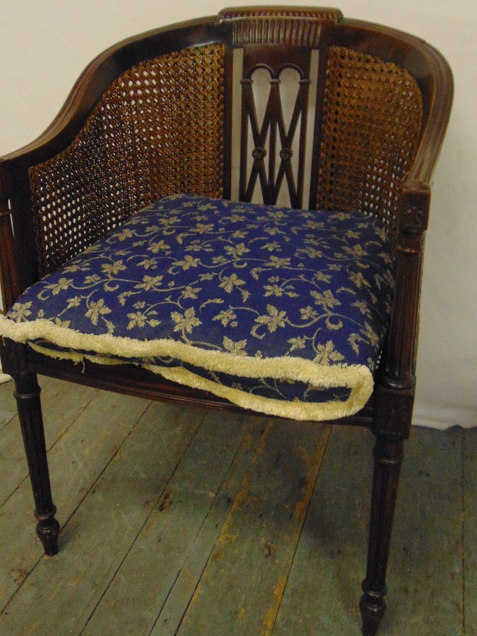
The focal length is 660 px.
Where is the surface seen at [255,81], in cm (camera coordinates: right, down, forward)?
(4, -52, 143)

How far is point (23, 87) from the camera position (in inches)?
63.3

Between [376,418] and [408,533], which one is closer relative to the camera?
[376,418]

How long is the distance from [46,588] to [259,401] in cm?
57

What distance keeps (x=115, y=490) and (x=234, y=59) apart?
37.0 inches

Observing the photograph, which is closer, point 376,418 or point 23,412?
point 376,418

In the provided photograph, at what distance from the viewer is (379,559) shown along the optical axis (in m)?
1.04

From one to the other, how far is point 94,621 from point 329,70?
1.08 m

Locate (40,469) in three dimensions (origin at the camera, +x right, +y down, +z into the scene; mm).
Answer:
(-347, 265, 1164)

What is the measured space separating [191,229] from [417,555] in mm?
733

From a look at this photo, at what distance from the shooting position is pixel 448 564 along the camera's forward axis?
1.24 metres

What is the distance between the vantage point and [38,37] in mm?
1545

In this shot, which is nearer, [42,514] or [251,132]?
[42,514]

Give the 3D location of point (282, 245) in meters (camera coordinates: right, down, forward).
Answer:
(0.07, -0.12, 1.10)

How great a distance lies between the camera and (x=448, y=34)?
129 cm

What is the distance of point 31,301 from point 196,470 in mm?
612

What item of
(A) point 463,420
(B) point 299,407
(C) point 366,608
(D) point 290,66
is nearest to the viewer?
(B) point 299,407

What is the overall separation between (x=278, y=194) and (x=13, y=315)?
66cm

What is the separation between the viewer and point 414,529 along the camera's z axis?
1.32 metres

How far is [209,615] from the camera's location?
114 centimetres

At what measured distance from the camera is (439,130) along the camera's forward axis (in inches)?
37.3

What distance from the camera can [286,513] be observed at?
1.35 metres

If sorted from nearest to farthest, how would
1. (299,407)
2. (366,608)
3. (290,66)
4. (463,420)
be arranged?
(299,407) → (366,608) → (290,66) → (463,420)
